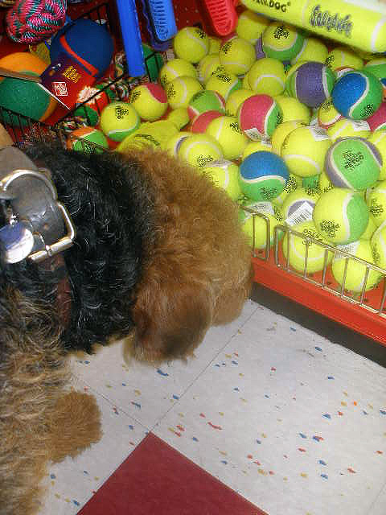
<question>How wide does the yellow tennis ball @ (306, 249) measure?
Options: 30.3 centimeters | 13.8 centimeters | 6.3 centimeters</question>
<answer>6.3 centimeters</answer>
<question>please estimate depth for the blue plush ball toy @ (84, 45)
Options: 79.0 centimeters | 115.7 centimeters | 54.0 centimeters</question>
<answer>115.7 centimeters</answer>
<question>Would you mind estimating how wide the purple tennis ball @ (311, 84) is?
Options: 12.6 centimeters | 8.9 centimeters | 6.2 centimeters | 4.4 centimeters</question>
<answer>6.2 centimeters</answer>
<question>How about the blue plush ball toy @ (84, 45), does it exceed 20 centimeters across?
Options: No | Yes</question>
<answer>No</answer>
